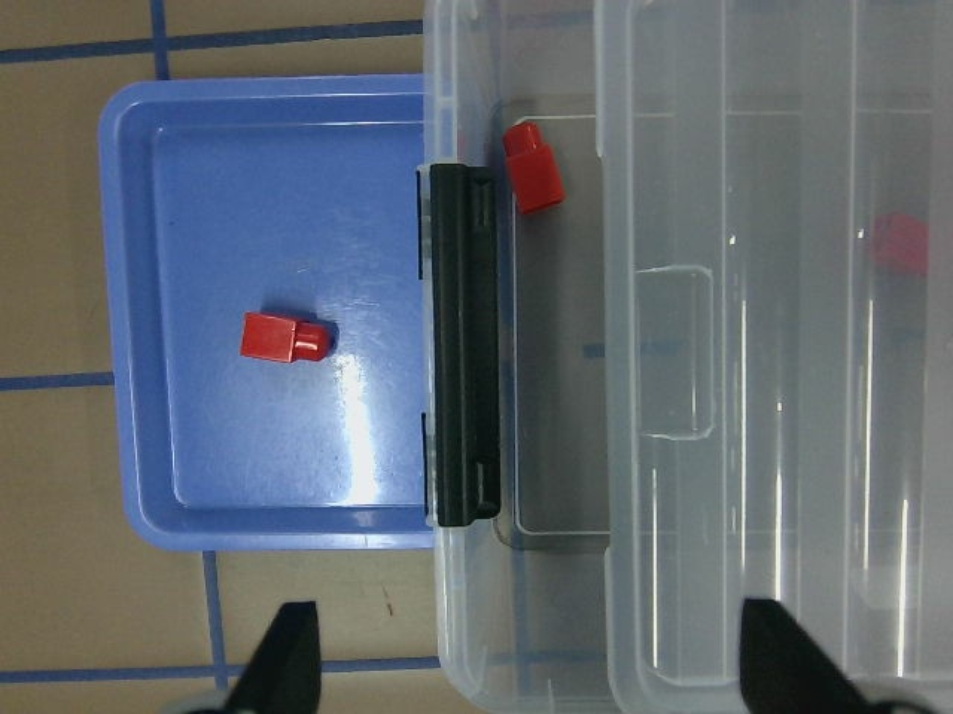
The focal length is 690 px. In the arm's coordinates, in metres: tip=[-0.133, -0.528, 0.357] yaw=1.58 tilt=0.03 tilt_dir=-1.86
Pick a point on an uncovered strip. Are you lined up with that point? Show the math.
Uncovered strip: at (560, 298)
Where the gripper would land: (510, 391)
Gap right in the image ≈ 0.037 m
Gap up in the image ≈ 0.068 m
Image right, in the arm's axes = (cos(yaw), sin(yaw)) = (cos(1.58), sin(1.58)) = (-0.009, 1.000)
Image up, in the arm's axes = (-sin(yaw), cos(yaw)) = (-1.000, -0.009)
Move = gap right × image right + gap up × image up = 0.037 × (-0.009, 1.000) + 0.068 × (-1.000, -0.009) = (-0.068, 0.036) m
Goal = tip + move = (-0.133, -0.528) + (-0.068, 0.036) = (-0.201, -0.492) m
Length of the move = √((-0.068)² + 0.036²) = 0.077 m
Lined up (within 0.02 m)? 0.077 ≥ 0.02, so no
